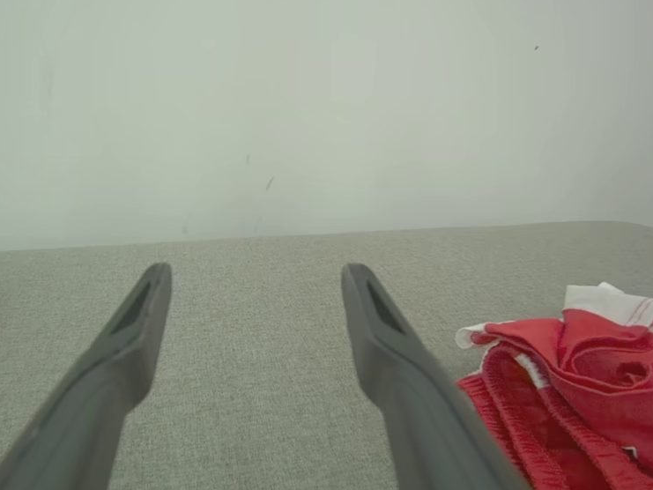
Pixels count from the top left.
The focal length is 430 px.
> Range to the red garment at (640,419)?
about 20.1 centimetres
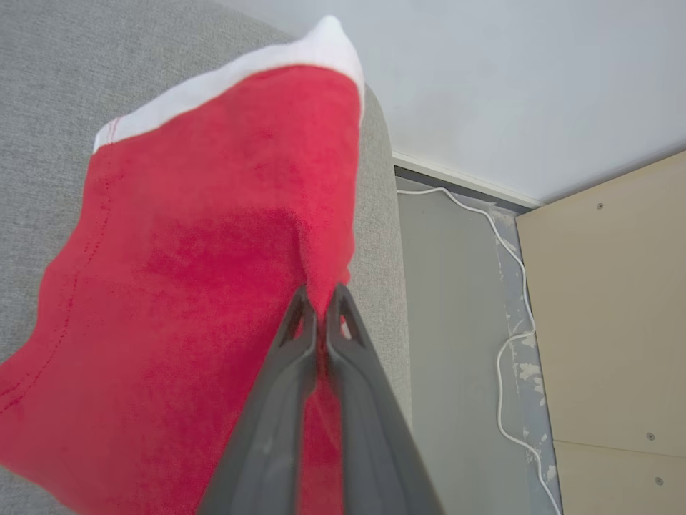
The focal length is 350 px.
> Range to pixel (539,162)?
about 76.5 centimetres
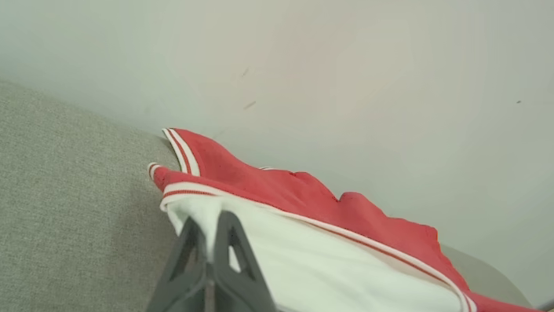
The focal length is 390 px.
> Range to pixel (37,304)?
about 15.4 centimetres
